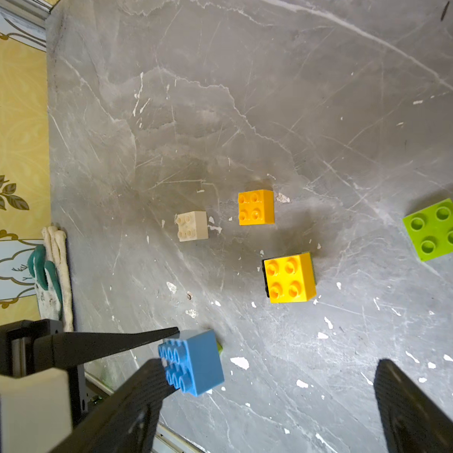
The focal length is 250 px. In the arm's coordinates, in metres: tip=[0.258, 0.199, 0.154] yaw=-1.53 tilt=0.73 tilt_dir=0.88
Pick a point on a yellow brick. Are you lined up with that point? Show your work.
Yellow brick: at (290, 271)
Where the gripper would land, going straight down: (361, 292)
Offset right in the picture ≈ -0.037 m
Offset up in the picture ≈ 0.021 m
Picture right, in the arm's axes = (cos(yaw), sin(yaw)) = (cos(-1.53), sin(-1.53)) = (0.041, -0.999)
Picture up, in the arm's axes = (-sin(yaw), cos(yaw)) = (0.999, 0.041)
Move = offset right · picture right + offset up · picture up = -0.037 · (0.041, -0.999) + 0.021 · (0.999, 0.041) = (0.019, 0.038) m
New position = tip + move = (0.258, 0.199) + (0.019, 0.038) = (0.277, 0.237) m
Distance to move = √(0.019² + 0.038²) = 0.042 m
Lined up (within 0.02 m)? 0.042 ≥ 0.02, so no
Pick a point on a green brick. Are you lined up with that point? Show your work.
Green brick: at (435, 228)
Where the gripper would land, going straight down: (361, 292)
Offset right in the picture ≈ 0.052 m
Offset up in the picture ≈ 0.051 m
Picture right, in the arm's axes = (cos(yaw), sin(yaw)) = (cos(-1.53), sin(-1.53)) = (0.041, -0.999)
Picture up, in the arm's axes = (-sin(yaw), cos(yaw)) = (0.999, 0.041)
Move = offset right · picture right + offset up · picture up = 0.052 · (0.041, -0.999) + 0.051 · (0.999, 0.041) = (0.053, -0.050) m
New position = tip + move = (0.258, 0.199) + (0.053, -0.050) = (0.311, 0.149) m
Distance to move = √(0.053² + (-0.050)²) = 0.073 m
Lined up (within 0.02 m)? 0.073 ≥ 0.02, so no
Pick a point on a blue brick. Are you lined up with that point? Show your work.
Blue brick: at (184, 375)
Where the gripper would land, going straight down: (361, 292)
Offset right in the picture ≈ -0.085 m
Offset up in the picture ≈ -0.041 m
Picture right, in the arm's axes = (cos(yaw), sin(yaw)) = (cos(-1.53), sin(-1.53)) = (0.041, -0.999)
Picture up, in the arm's axes = (-sin(yaw), cos(yaw)) = (0.999, 0.041)
Move = offset right · picture right + offset up · picture up = -0.085 · (0.041, -0.999) + (-0.041) · (0.999, 0.041) = (-0.044, 0.083) m
New position = tip + move = (0.258, 0.199) + (-0.044, 0.083) = (0.214, 0.282) m
Distance to move = √((-0.044)² + 0.083²) = 0.094 m
Lined up (within 0.02 m)? 0.094 ≥ 0.02, so no
